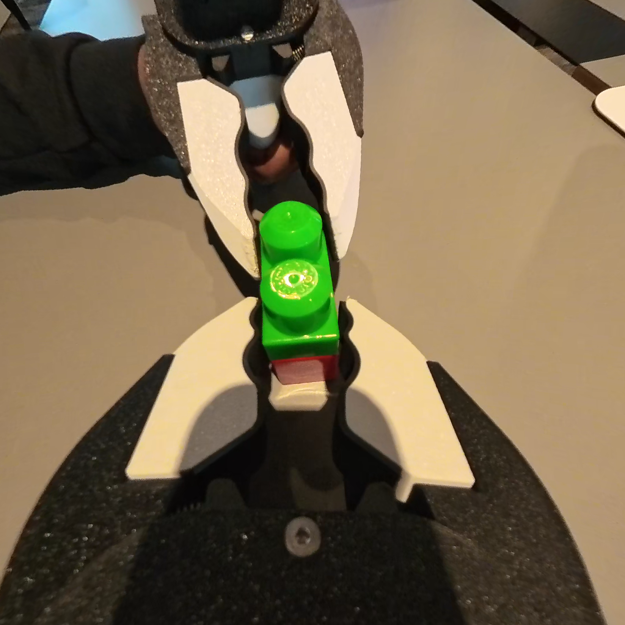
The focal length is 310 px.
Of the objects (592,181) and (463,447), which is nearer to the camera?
(463,447)

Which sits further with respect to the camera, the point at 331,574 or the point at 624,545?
the point at 624,545

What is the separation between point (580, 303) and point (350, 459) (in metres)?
0.20

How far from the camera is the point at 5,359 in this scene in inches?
7.25

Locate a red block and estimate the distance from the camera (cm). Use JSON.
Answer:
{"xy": [302, 372], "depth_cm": 15.1}

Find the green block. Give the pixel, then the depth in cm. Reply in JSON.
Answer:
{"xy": [296, 297], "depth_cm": 11.0}

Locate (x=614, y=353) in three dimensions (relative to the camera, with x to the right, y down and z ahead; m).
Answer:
(0.164, 0.023, 0.173)

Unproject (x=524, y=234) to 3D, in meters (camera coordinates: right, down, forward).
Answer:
(0.145, -0.052, 0.218)

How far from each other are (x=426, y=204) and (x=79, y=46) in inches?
10.94

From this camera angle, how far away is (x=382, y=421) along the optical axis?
0.235ft

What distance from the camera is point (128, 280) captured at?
0.21 metres

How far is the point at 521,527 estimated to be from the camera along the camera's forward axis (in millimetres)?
54

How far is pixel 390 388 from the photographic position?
0.08 metres

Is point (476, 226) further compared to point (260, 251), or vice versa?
point (476, 226)

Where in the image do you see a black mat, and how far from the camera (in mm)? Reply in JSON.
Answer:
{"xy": [558, 25], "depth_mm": 364}

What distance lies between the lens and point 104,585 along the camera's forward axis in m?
0.04

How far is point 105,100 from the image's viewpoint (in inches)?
8.87

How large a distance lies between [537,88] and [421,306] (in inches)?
10.88

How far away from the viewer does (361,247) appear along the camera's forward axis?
0.22 metres

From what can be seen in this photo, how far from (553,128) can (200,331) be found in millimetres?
338
